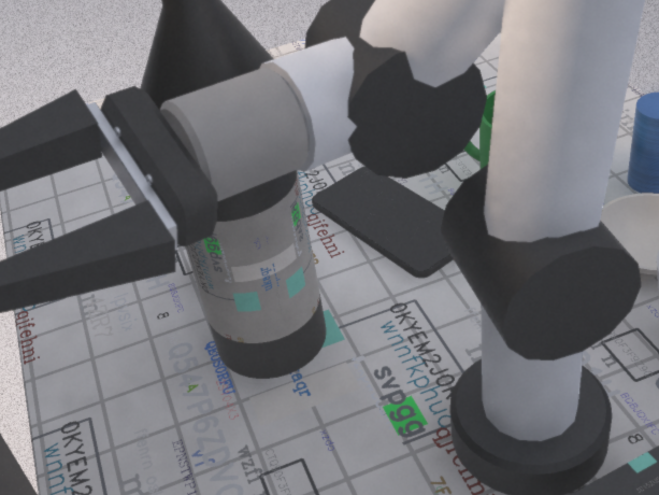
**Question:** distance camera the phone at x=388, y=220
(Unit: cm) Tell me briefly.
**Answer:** It's about 77.3 centimeters away.

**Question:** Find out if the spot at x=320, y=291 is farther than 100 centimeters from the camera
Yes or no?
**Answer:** No.

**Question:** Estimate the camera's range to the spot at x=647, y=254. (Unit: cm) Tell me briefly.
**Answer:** It's 70.6 centimeters away.

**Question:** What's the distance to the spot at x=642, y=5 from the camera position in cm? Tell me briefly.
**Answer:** Close to 37.6 centimeters.

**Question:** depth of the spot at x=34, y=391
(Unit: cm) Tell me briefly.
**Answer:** Roughly 68.3 centimeters.

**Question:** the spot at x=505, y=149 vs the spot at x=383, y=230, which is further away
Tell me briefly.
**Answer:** My answer is the spot at x=383, y=230.

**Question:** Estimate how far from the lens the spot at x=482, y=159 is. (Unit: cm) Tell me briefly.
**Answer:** I'd say 75.6 centimeters.

